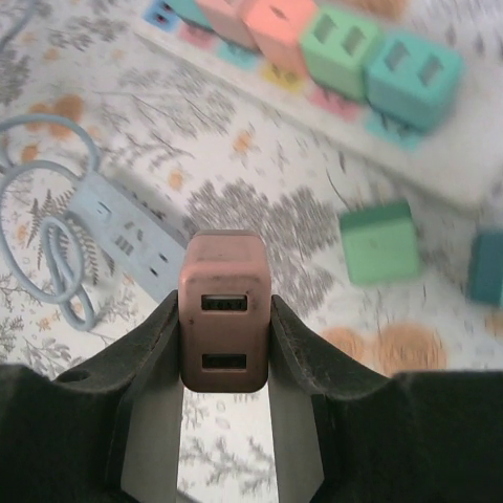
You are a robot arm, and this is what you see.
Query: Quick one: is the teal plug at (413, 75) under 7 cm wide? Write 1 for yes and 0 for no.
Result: 1
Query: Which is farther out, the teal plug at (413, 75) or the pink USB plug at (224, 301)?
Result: teal plug
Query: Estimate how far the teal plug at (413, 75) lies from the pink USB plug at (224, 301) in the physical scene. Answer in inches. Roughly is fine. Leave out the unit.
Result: 6
